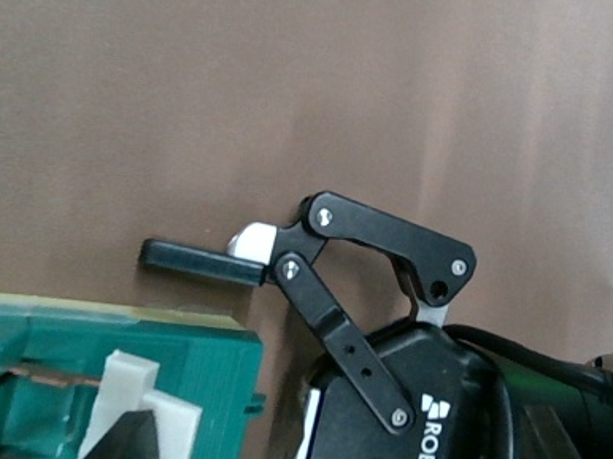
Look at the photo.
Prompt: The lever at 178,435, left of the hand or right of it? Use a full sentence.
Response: In this image, the lever at 178,435 sits on the gripper's left.

